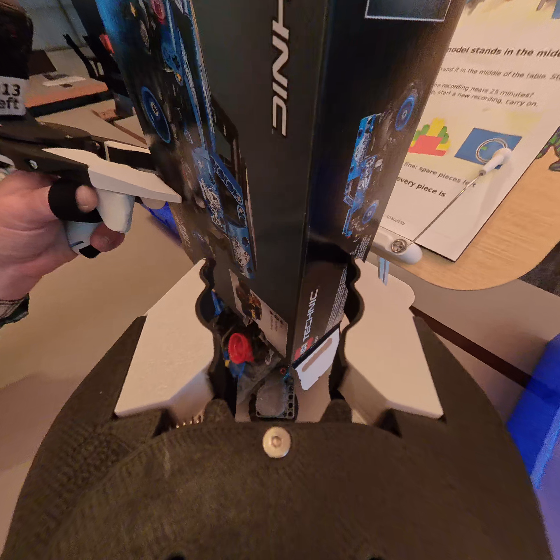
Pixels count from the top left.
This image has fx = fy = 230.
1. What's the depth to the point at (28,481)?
47 millimeters
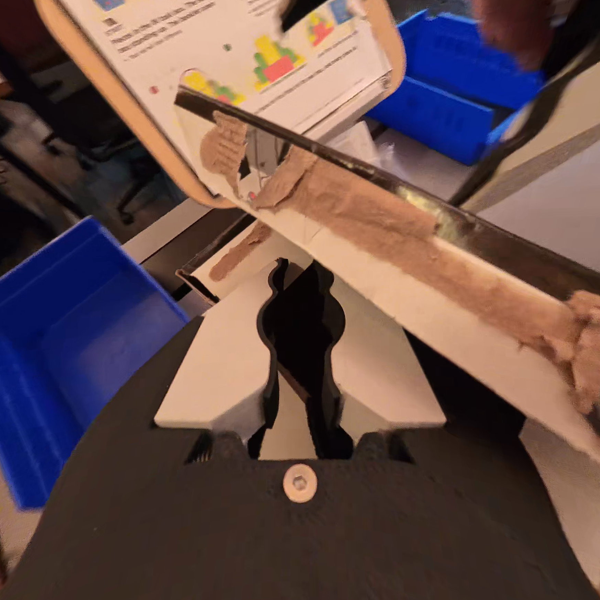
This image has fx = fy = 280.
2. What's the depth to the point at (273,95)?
289 millimeters
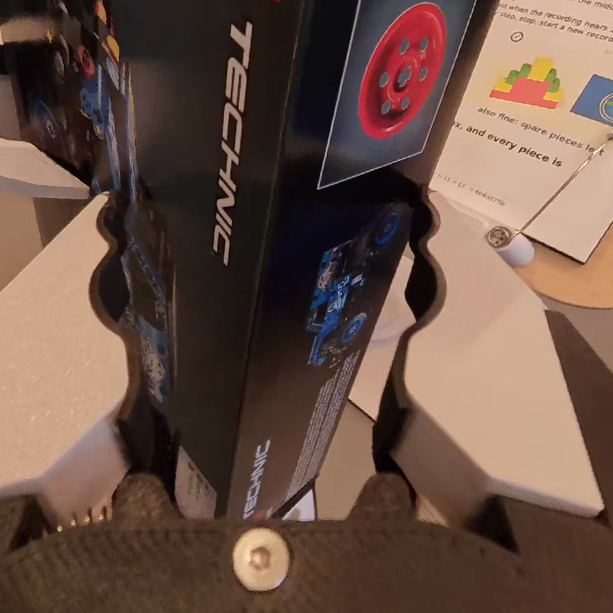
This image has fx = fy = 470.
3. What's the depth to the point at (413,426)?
75 millimeters
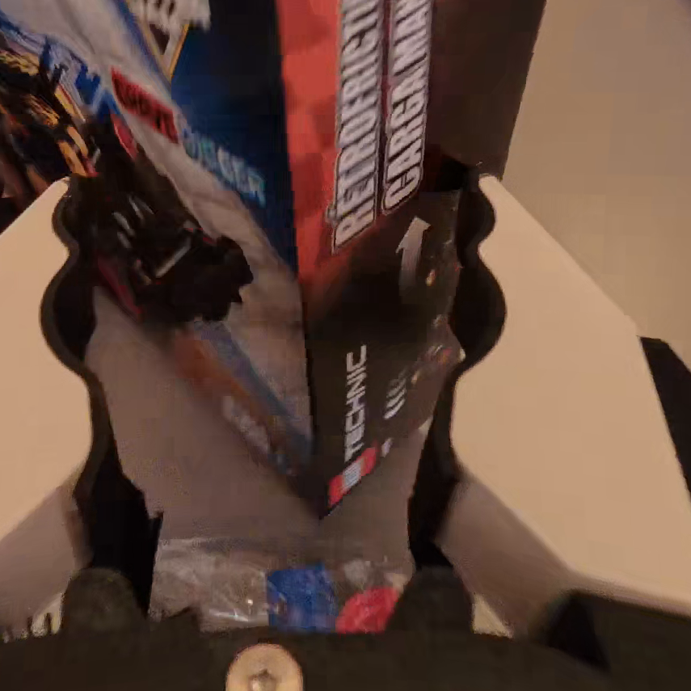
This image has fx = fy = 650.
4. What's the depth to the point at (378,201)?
131 millimeters
